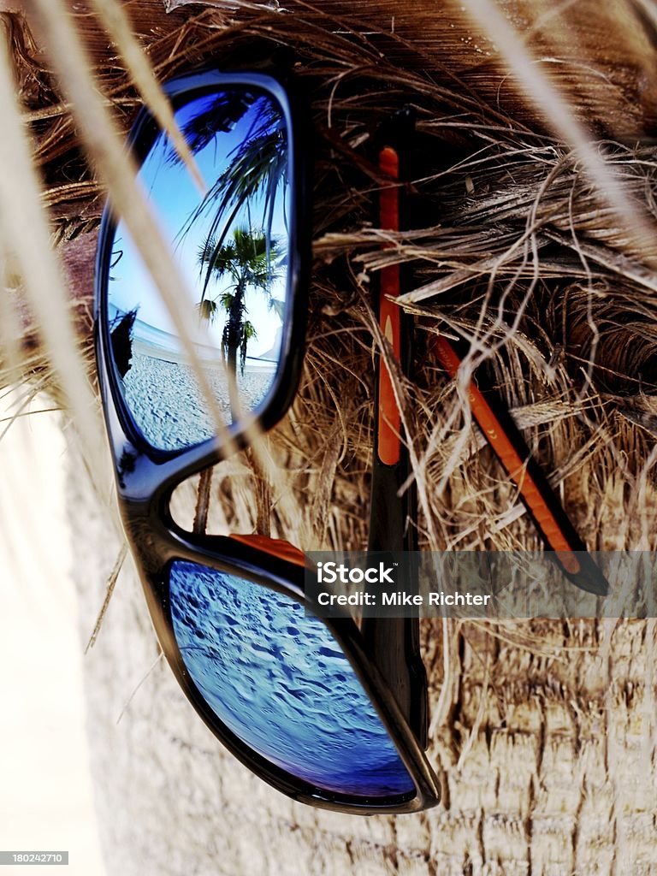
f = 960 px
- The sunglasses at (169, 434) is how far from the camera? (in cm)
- 16.9 centimeters
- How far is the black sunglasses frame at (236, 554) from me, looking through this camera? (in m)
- 0.160 meters
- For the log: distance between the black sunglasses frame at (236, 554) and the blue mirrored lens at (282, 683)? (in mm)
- 34 millimeters
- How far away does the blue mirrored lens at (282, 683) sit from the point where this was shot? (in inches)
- 7.1 inches
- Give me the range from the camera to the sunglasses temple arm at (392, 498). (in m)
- 0.170 meters
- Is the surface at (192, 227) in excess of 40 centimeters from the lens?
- no
